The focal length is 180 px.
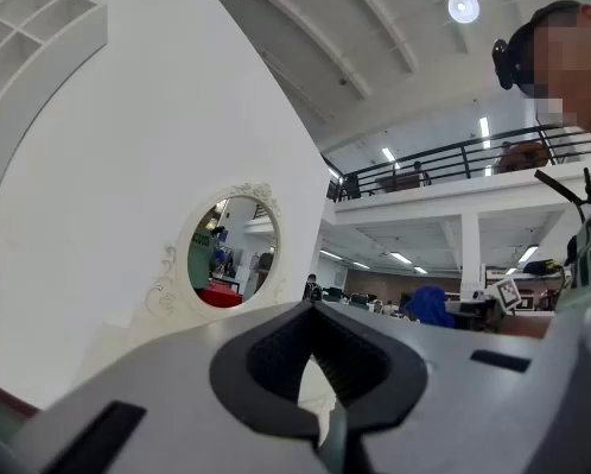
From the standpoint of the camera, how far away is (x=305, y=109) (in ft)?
15.538

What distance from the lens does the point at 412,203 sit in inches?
97.00

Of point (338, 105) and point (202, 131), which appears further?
point (338, 105)

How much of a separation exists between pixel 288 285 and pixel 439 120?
525.4 centimetres

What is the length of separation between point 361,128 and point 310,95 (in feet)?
6.358

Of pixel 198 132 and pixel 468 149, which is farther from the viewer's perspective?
pixel 468 149

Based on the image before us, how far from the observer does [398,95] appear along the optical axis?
127.88 inches

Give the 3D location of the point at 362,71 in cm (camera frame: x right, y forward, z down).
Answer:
(171.7, 334.4, -432.7)

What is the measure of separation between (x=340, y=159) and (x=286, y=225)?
5.267 m

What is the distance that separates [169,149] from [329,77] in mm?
5115

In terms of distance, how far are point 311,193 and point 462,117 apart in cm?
500.0

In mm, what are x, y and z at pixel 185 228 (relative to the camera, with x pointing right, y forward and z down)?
(-486, 737, -27)

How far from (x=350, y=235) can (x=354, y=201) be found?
1.323 m

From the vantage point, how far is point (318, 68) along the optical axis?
3.491m

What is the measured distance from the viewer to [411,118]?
3148mm

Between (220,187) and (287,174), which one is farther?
(287,174)

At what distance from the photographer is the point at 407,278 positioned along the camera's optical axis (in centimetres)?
555.5

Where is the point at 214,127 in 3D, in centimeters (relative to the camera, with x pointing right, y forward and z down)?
(-44.0, 80.1, -56.0)

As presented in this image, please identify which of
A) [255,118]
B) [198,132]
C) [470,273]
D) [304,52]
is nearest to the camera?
[198,132]

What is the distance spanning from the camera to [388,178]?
10.198 feet

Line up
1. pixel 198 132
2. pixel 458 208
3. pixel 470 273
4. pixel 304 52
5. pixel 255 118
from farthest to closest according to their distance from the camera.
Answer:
pixel 304 52 → pixel 458 208 → pixel 470 273 → pixel 255 118 → pixel 198 132

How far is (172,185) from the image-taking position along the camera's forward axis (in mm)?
713

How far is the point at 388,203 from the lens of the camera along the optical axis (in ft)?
9.027
